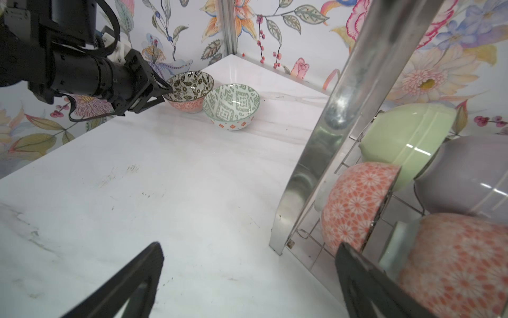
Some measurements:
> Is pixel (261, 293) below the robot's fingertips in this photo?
yes
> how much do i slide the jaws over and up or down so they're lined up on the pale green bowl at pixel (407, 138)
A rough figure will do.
18 centimeters right / 1 centimeter up
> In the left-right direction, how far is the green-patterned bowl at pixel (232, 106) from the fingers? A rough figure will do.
3 centimeters left
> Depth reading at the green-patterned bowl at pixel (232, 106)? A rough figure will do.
~42 centimeters
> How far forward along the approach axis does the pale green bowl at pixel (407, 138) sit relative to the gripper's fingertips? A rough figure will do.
~12 centimeters
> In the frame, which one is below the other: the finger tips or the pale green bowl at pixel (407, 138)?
the finger tips
